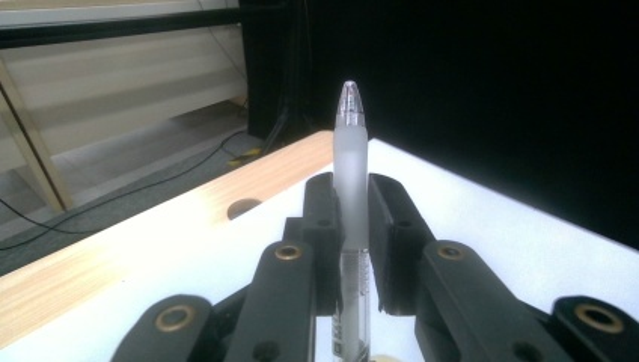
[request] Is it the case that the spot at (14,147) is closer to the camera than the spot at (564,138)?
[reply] nope
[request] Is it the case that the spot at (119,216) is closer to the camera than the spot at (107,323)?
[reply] nope
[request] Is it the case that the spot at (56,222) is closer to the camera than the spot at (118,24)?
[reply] nope
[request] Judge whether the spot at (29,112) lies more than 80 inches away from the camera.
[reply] nope
